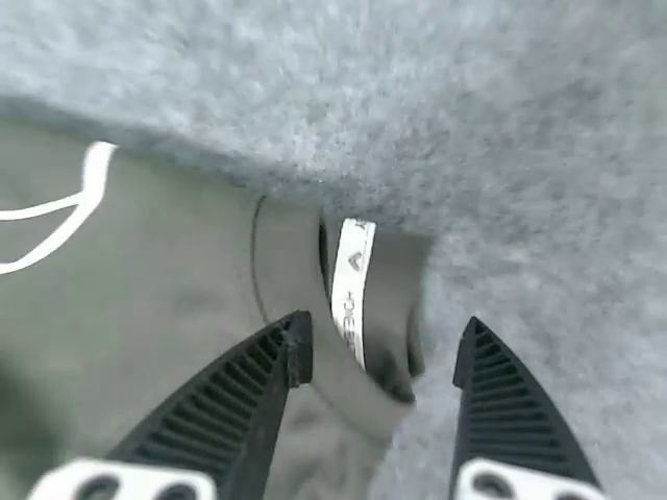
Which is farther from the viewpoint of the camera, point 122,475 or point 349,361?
point 349,361

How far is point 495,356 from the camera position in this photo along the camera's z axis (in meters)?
0.11

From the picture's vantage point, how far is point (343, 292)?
0.16 meters

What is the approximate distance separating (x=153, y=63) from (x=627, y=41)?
0.468 feet

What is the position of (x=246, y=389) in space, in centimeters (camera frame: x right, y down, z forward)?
(-2.1, 3.0, 10.1)

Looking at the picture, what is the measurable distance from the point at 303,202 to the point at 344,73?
0.04 m

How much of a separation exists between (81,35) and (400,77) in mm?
96

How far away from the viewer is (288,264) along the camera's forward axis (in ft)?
0.51

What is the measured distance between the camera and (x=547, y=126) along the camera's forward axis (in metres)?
0.15

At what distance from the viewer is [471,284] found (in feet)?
0.54

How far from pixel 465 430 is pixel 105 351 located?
0.13 m

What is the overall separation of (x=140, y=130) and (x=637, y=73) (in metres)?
0.15

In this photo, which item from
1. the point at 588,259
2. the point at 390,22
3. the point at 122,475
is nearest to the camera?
the point at 122,475

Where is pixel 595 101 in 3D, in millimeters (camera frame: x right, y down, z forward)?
(78, -46, 147)

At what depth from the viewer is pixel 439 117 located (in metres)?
0.15

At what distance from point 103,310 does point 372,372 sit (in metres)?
0.10

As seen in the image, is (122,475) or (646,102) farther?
(646,102)

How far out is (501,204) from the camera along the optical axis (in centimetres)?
15.6

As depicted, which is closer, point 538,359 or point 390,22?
point 390,22

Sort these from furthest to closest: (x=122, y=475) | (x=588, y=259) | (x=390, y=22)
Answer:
(x=588, y=259) > (x=390, y=22) > (x=122, y=475)

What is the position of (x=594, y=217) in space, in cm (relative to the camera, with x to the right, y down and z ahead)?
(8.4, -1.1, 15.8)

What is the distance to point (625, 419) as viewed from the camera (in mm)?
183

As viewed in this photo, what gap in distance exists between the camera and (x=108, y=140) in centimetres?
14.9
